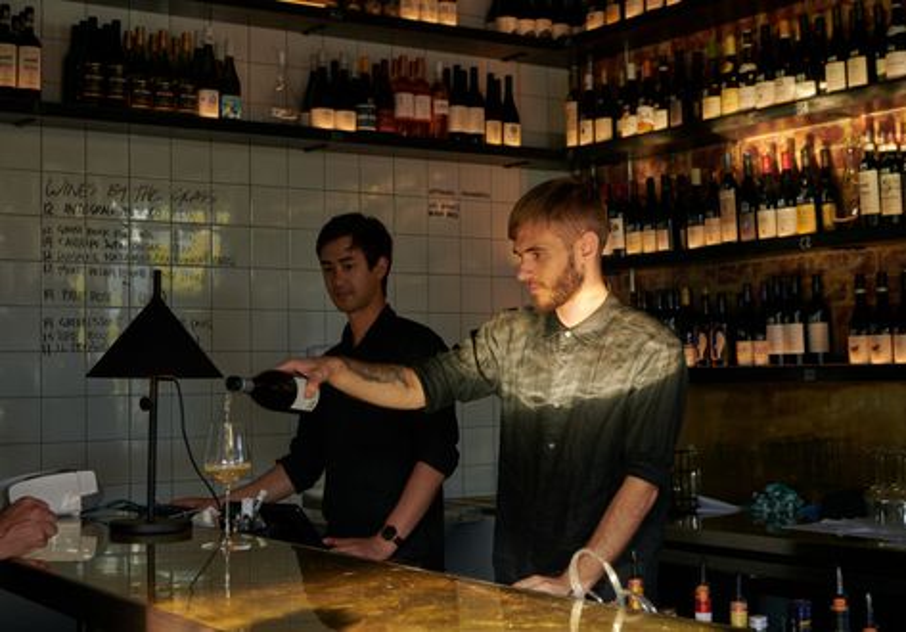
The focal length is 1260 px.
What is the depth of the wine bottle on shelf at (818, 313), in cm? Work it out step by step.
Opposite edges: (819, 273), (819, 363)
True span ≈ 28.9 cm
Span in the image = 363 - 273 = 90 px
Distance from the camera = focal length * true span / span in the image = 1260 * 28.9 / 90 = 404.6 cm
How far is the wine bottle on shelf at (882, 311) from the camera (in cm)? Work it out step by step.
Opposite edges: (880, 271), (880, 364)
True span ≈ 29.0 cm
Span in the image = 364 - 271 = 93 px
Distance from the camera = focal length * true span / span in the image = 1260 * 29.0 / 93 = 392.9 cm
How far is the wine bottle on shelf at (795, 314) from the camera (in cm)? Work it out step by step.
Opposite edges: (796, 275), (796, 364)
True span ≈ 28.9 cm
Span in the image = 364 - 275 = 89 px
Distance from the camera = focal length * true span / span in the image = 1260 * 28.9 / 89 = 409.1 cm
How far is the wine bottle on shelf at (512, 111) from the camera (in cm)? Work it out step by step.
Opposite edges: (511, 76), (511, 147)
True span ≈ 27.9 cm
Span in the image = 147 - 76 = 71 px
Distance from the camera = focal length * true span / span in the image = 1260 * 27.9 / 71 = 495.1 cm
